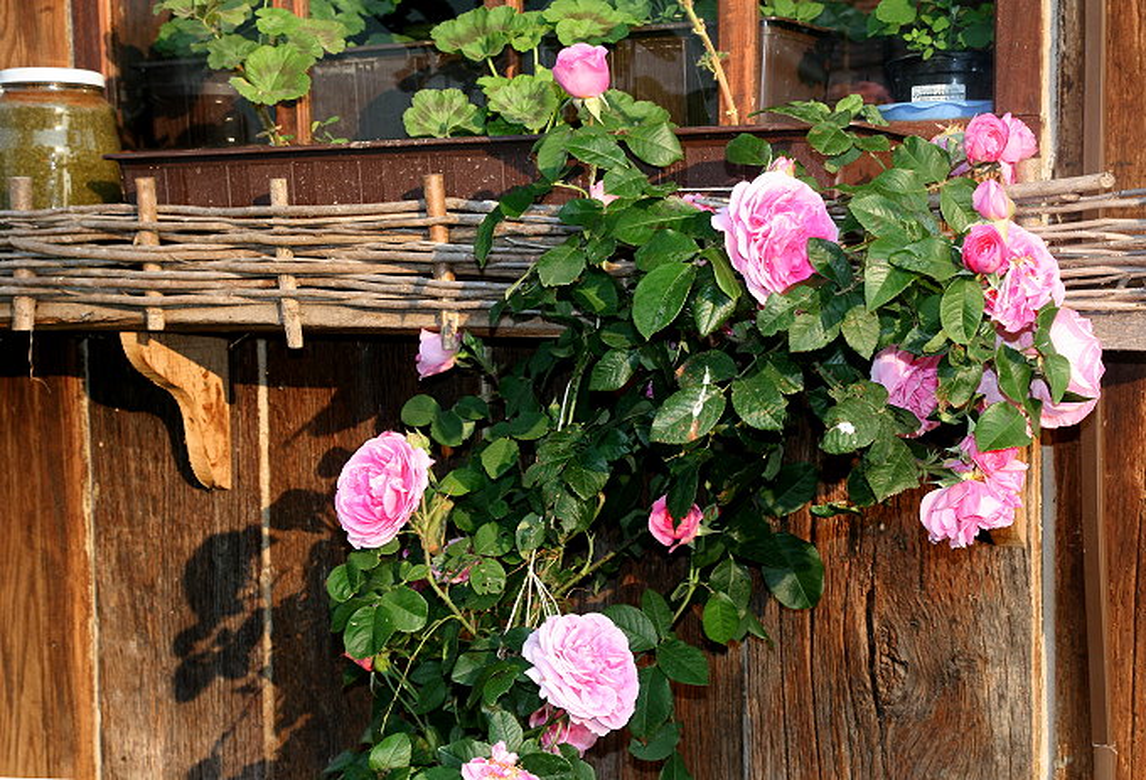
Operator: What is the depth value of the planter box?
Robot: Depth: 1.72 m.
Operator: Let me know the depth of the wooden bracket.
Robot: It's roughly 1.88 m from the lens.
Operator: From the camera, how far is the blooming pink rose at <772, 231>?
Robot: That's 1.48 m.
